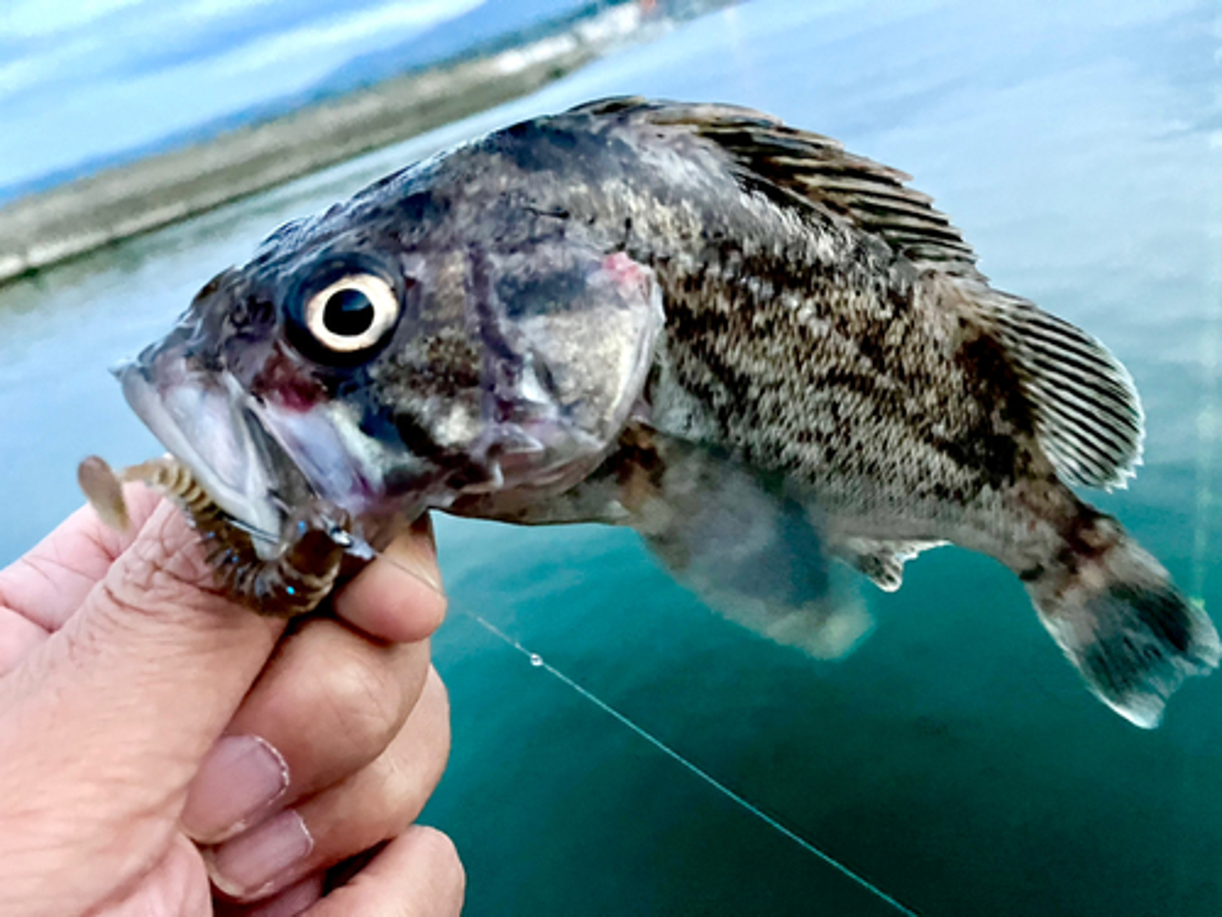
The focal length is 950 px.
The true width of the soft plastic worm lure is 0.009 m.
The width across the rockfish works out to 0.075 m.
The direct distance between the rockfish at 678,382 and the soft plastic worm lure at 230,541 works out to 0.075 m.
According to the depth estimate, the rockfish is 0.162 m from the camera.
